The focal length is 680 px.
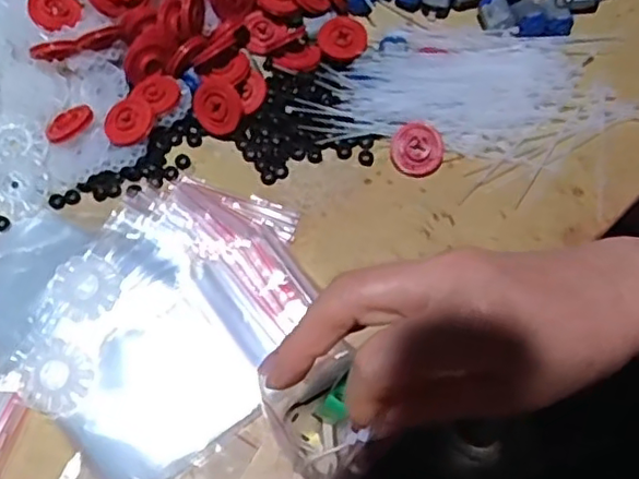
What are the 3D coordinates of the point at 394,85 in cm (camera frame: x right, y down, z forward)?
(4.8, -9.8, 44.4)

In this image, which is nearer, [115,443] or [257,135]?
[115,443]

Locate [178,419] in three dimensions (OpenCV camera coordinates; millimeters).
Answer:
(-75, 96, 356)

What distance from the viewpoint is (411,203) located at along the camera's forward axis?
1.398 feet

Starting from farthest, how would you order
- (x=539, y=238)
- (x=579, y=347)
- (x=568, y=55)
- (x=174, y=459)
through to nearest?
(x=568, y=55), (x=539, y=238), (x=174, y=459), (x=579, y=347)

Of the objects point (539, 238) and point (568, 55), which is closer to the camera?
point (539, 238)

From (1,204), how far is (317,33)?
232 mm

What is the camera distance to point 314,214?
42.4 cm

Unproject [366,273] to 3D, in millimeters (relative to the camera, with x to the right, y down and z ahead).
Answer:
(18, 13, 261)

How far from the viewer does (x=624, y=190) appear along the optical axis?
428 mm

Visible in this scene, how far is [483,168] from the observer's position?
1.431ft

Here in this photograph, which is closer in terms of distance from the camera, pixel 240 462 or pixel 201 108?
pixel 240 462

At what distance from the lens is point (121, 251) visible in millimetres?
400

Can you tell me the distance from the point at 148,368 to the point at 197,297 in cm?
4.8

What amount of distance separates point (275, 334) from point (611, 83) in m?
0.282

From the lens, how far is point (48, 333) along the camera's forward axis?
0.374 meters

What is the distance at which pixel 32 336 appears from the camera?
0.374 metres

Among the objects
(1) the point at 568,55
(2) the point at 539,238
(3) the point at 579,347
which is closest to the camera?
(3) the point at 579,347

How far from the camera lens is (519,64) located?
0.461 m

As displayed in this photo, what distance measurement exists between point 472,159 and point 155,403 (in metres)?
0.244

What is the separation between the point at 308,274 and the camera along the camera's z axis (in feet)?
1.323

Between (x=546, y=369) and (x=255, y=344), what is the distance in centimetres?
17.2

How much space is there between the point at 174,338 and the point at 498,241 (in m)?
0.200
